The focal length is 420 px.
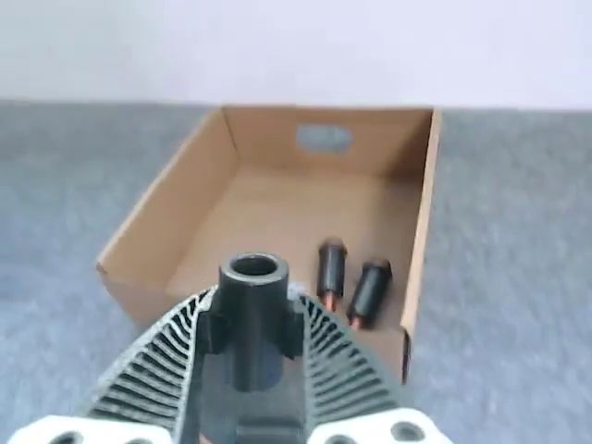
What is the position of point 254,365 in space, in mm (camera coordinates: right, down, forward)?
(-13, 39, 114)

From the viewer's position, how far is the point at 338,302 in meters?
0.283

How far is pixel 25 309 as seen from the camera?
330mm

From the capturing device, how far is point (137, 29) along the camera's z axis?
473 mm

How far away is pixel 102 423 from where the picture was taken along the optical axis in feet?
0.237

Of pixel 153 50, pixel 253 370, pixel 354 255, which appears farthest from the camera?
pixel 153 50

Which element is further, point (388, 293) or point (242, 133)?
point (242, 133)

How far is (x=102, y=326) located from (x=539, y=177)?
35.9cm

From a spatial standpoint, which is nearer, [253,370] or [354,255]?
[253,370]

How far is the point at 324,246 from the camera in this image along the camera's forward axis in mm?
304

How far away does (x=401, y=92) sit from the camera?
424mm

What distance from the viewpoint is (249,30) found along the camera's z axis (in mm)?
430

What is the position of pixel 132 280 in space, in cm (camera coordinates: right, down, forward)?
(-11.1, 3.8, 27.3)

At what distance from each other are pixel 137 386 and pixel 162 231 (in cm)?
22.8

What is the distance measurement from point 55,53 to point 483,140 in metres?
0.532

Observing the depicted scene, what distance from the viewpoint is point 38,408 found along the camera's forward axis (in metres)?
0.267

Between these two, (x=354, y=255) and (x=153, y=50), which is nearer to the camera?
(x=354, y=255)

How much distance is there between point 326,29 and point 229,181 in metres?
0.174

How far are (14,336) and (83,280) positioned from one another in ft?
0.200

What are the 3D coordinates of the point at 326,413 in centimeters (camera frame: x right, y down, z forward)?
(0.5, 3.7, 8.1)

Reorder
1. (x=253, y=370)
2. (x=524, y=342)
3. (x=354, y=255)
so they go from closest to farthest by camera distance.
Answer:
1. (x=253, y=370)
2. (x=524, y=342)
3. (x=354, y=255)

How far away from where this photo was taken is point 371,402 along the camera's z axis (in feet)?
0.271

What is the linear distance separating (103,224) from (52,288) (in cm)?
7.4
